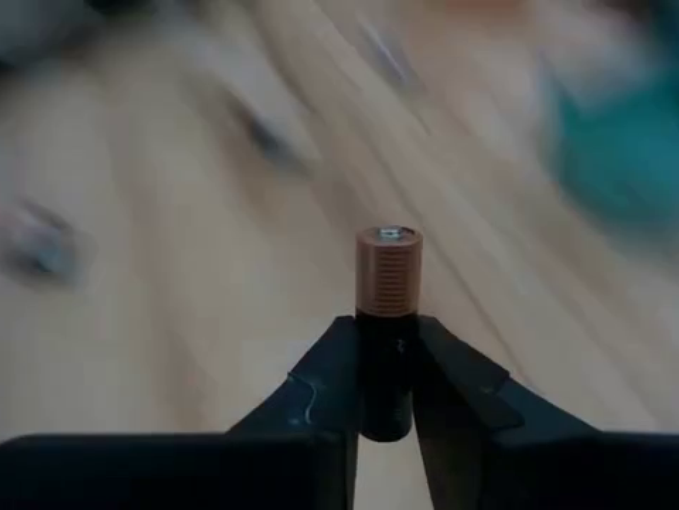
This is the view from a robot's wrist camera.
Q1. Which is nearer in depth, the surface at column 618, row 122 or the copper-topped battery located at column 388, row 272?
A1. copper-topped battery located at column 388, row 272

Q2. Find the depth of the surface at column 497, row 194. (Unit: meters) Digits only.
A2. 0.28

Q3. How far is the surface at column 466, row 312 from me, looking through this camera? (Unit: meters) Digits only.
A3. 0.25

